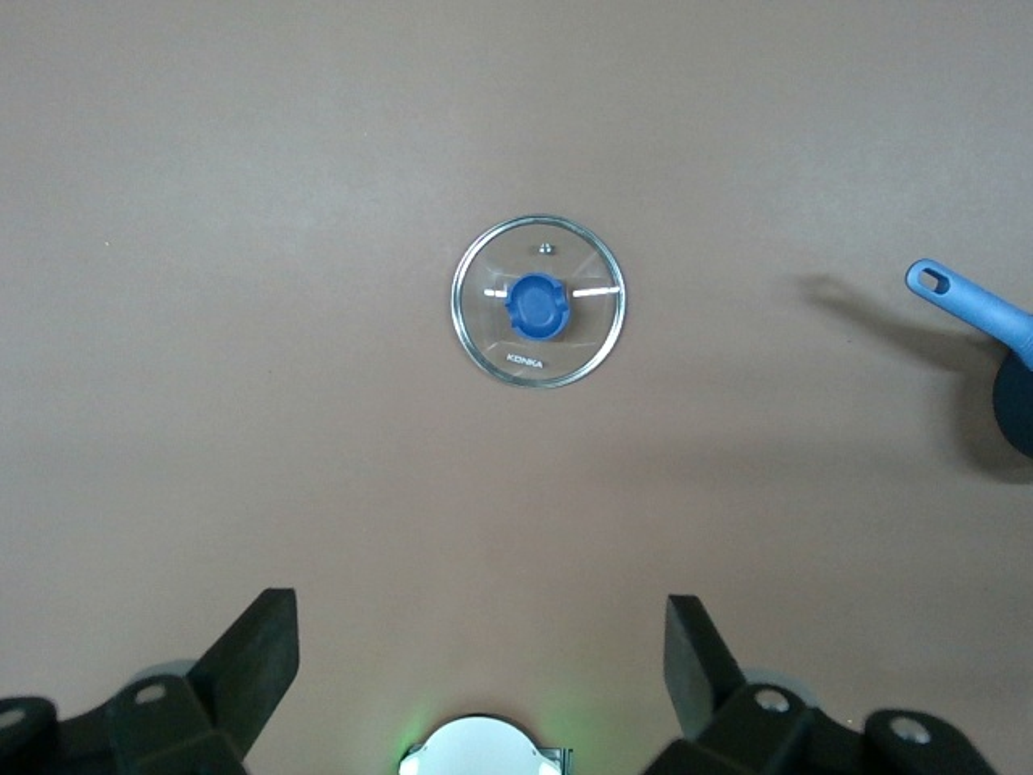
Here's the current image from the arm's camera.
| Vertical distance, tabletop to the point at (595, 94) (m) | 0.00 |
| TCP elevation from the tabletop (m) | 0.49 |
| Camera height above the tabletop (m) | 0.64 |
